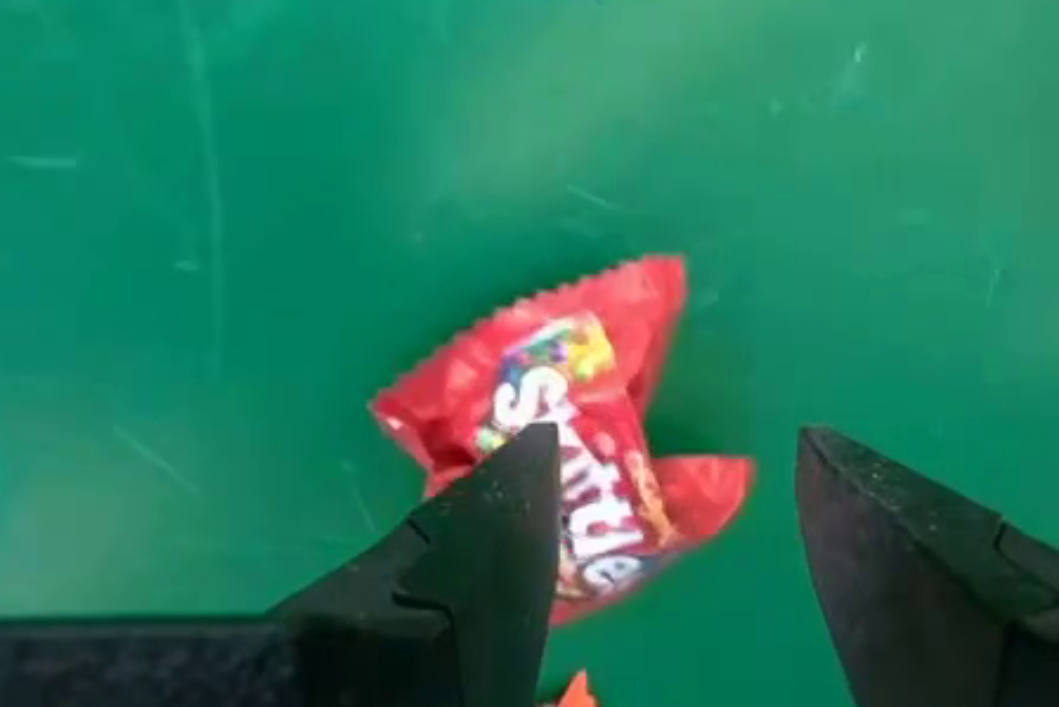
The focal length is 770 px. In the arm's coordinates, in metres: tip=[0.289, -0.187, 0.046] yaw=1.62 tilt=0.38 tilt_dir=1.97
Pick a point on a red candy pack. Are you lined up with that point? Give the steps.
Red candy pack: at (554, 362)
Spot straight below the gripper: (626, 411)
Gap right in the picture ≈ -0.011 m
Gap up in the picture ≈ 0.008 m
Picture right, in the arm's axes = (cos(yaw), sin(yaw)) = (cos(1.62), sin(1.62)) = (-0.049, 0.999)
Picture up, in the arm's axes = (-sin(yaw), cos(yaw)) = (-0.999, -0.049)
Move = gap right × picture right + gap up × picture up = -0.011 × (-0.049, 0.999) + 0.008 × (-0.999, -0.049) = (-0.007, -0.011) m
Goal = tip + move = (0.289, -0.187) + (-0.007, -0.011) = (0.282, -0.198) m
Distance to move = √((-0.007)² + (-0.011)²) = 0.013 m
Lined up (within 0.02 m)? 0.013 < 0.02, so yes
